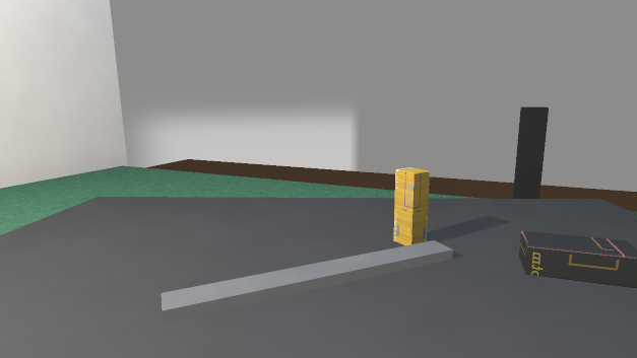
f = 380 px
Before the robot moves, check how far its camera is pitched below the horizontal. 12°.
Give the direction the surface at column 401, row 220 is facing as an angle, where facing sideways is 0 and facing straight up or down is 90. 0°.
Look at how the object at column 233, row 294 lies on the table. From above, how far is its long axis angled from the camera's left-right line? 23°.
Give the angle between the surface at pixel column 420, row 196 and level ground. 90°.
